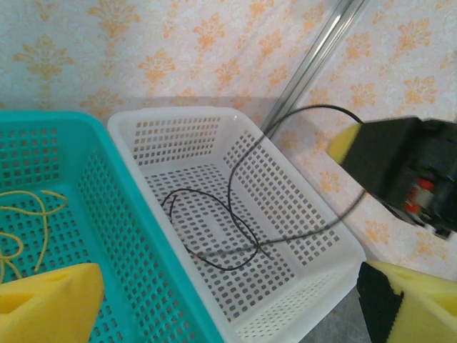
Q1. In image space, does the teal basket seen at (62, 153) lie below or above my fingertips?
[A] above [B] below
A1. A

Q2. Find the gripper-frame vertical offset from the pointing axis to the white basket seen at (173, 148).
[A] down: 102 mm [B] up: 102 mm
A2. A

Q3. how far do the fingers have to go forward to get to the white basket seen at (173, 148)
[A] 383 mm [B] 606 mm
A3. A

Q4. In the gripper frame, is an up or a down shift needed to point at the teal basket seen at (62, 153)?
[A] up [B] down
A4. B

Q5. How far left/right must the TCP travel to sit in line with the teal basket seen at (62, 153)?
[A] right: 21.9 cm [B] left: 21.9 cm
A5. B

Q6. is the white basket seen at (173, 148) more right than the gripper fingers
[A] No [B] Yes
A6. A

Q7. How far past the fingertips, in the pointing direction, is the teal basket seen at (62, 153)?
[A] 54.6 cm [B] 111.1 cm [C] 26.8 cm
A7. C

